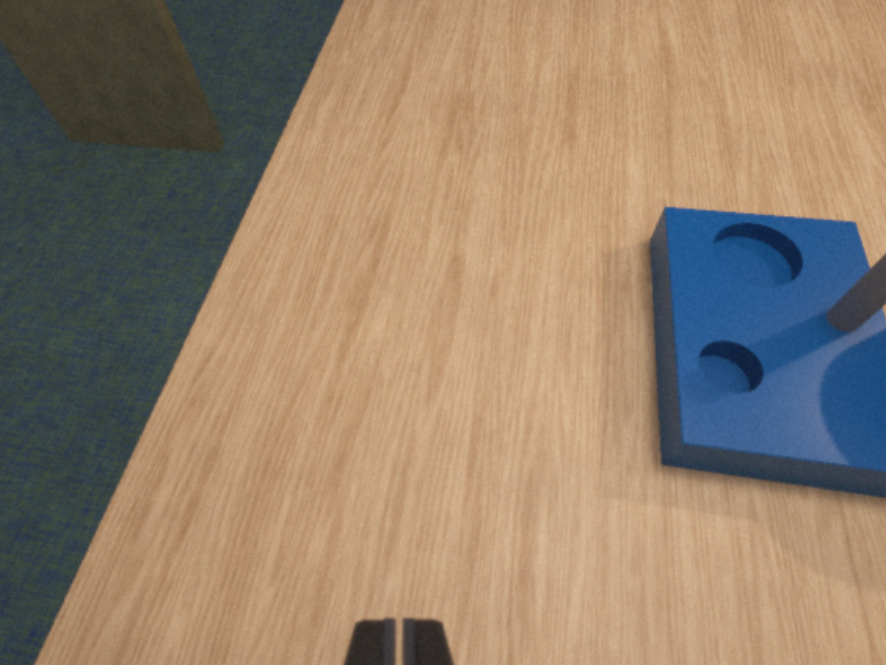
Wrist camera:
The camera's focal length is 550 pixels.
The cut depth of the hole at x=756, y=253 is 1 centimeter.
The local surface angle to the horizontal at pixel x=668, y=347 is 88°.
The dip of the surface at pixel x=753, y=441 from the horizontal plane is 0°.
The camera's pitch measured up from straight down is 33°.
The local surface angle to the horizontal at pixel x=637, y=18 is 0°.
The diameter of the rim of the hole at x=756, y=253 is 4 centimeters.
